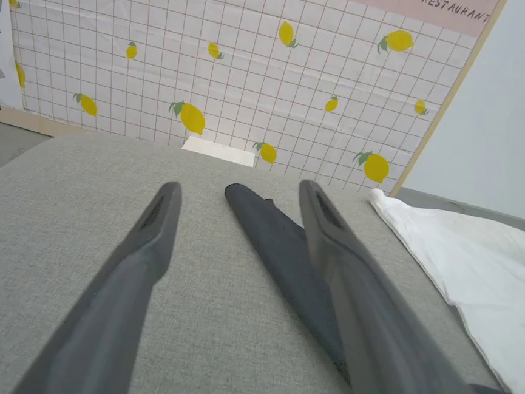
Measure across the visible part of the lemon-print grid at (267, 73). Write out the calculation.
Actual size ≈ 124.9 cm
Opposite edges: (15, 15), (435, 112)
Size in pixels = √((435 − 15)² + (112 − 15)²) = 431 px
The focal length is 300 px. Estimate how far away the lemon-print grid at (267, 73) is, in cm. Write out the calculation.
Depth = focal length × actual size ÷ size in pixels = 300 × 124.9 ÷ 431 = 86.9 cm
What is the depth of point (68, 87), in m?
0.957
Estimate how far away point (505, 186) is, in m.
1.100
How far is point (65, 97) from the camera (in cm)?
97.5
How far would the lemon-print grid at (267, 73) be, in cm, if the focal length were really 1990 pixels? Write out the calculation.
Depth = focal length × actual size ÷ size in pixels = 1990 × 124.9 ÷ 431 = 576.7 cm
